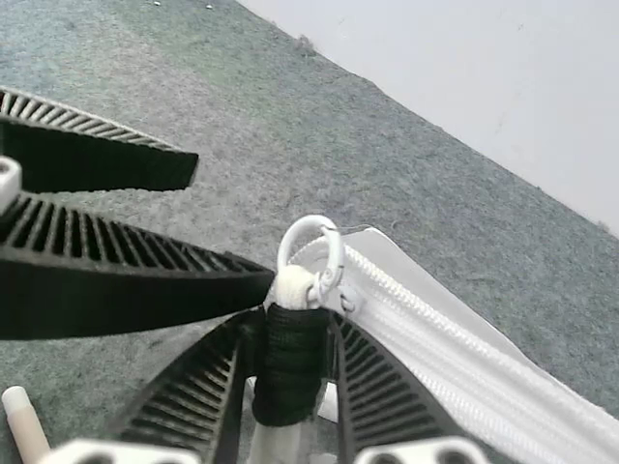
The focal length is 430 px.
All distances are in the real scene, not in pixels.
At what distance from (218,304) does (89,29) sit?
535 mm

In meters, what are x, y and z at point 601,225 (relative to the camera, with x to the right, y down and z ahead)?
(0.307, -0.007, 0.476)

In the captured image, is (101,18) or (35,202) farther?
(101,18)

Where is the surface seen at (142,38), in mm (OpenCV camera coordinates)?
(-209, -231, 521)

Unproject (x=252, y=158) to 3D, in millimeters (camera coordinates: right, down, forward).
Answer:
(-62, -71, 415)

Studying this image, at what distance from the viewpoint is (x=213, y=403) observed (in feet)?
0.288

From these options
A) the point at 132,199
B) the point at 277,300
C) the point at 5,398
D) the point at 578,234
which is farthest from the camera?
the point at 578,234

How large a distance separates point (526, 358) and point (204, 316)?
1.006ft

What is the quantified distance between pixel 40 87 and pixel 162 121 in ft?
0.410

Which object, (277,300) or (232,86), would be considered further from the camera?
(232,86)

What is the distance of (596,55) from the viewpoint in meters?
0.404

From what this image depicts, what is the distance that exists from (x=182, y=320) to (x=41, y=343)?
8.17 inches

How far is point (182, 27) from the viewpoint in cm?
55.6

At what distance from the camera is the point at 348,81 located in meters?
0.554

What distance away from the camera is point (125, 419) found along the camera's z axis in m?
0.079

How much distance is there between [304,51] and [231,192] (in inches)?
11.54

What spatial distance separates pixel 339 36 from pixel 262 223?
1.082 ft

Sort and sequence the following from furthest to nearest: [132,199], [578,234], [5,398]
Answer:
[578,234] > [132,199] > [5,398]

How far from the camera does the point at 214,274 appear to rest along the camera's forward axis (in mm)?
107

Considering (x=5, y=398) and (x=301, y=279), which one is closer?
(x=301, y=279)

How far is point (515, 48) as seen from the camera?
17.54 inches

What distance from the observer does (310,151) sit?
0.440 meters

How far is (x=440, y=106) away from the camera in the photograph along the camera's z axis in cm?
52.6
